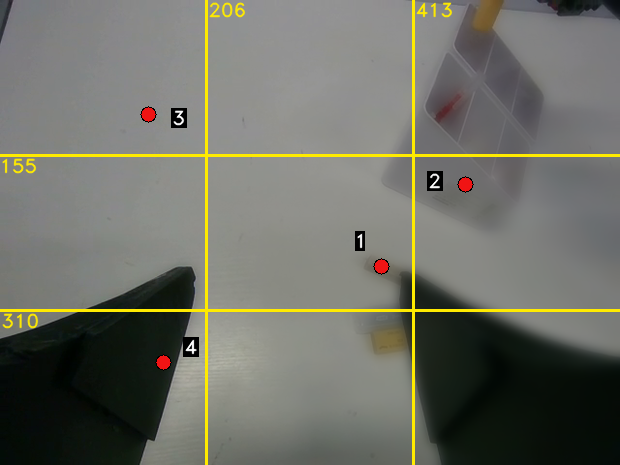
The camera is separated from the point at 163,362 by twelve centimetres.
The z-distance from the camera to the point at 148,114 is forty-six centimetres.
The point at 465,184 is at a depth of forty-one centimetres.
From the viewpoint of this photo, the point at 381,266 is forty-one centimetres away.
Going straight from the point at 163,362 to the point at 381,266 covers thirty-two centimetres.
